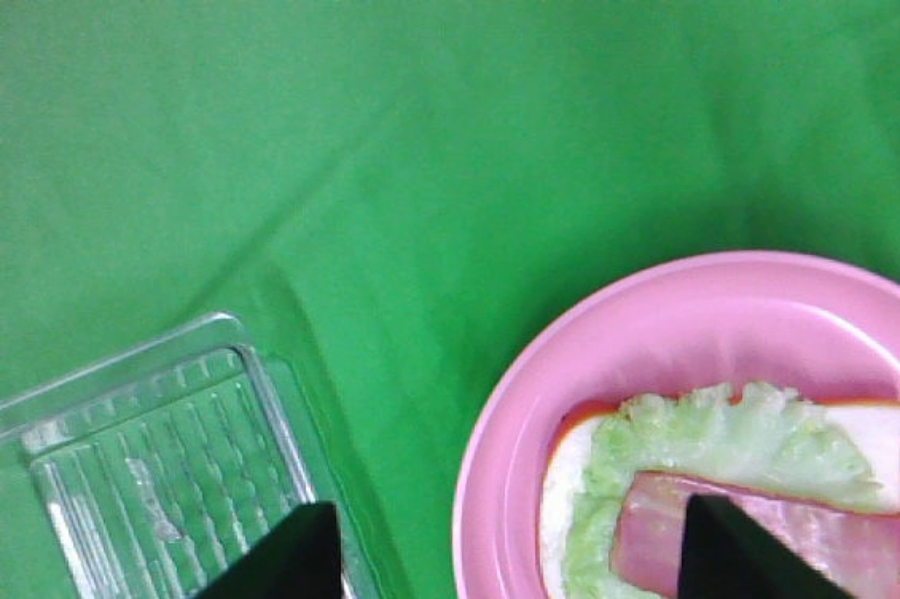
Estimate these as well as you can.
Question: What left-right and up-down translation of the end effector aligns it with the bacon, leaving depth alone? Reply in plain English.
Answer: That's 5.1 inches to the right and 3.6 inches down.

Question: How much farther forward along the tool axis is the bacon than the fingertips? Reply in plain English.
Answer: It's 5.0 inches.

